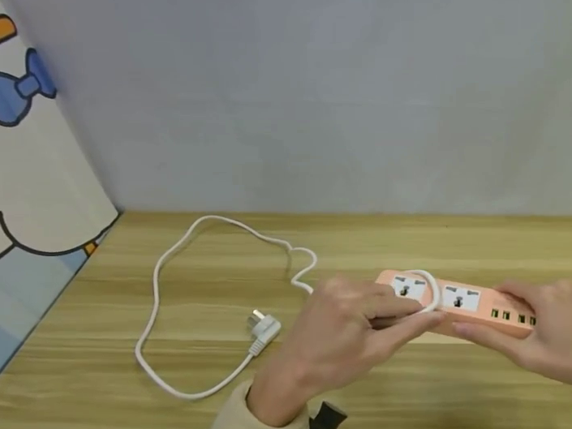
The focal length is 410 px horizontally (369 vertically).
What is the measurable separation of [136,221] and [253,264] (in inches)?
10.82

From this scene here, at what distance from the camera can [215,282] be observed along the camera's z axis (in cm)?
68.4

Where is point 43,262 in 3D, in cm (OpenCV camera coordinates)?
(-35.7, 8.2, 70.9)

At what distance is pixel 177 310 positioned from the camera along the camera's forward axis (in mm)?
647

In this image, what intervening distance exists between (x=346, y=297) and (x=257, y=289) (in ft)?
1.267

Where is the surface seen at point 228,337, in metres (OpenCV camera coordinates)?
(-0.078, 0.190, 0.593)

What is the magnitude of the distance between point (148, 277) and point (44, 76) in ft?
1.208

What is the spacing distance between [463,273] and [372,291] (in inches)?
14.05

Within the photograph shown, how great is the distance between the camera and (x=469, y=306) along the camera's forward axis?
0.335 metres

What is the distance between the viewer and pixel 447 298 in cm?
34.4

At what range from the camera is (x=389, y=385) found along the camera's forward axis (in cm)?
49.6

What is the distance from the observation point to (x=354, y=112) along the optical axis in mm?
668

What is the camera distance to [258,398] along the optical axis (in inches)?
12.37

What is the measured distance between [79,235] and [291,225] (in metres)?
0.350

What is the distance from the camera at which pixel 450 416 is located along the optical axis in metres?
0.454

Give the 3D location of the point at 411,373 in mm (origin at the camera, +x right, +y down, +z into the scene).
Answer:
(157, 224, 497)

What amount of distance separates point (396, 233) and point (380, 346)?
0.432 meters

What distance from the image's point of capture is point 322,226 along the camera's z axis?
740 millimetres
